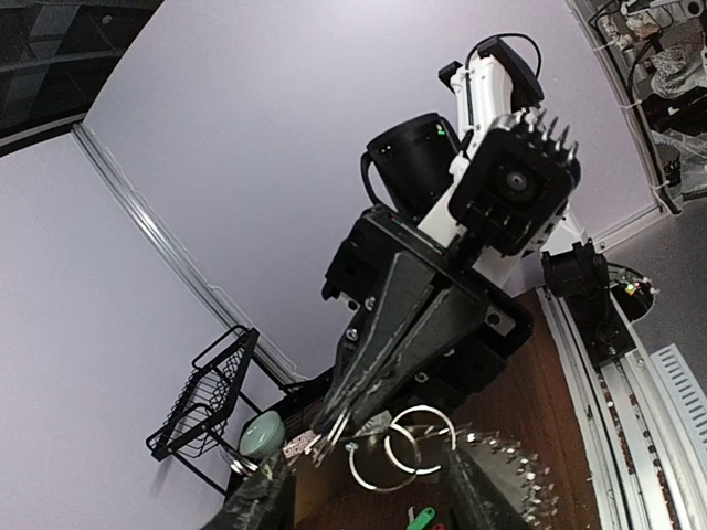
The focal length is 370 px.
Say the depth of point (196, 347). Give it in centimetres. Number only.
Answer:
83.0
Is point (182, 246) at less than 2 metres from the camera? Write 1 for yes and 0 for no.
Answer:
1
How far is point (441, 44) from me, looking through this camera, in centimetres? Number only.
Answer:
54.5
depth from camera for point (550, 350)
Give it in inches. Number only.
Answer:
20.7
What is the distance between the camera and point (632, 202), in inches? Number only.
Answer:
23.5
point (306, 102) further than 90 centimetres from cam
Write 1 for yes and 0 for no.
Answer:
0
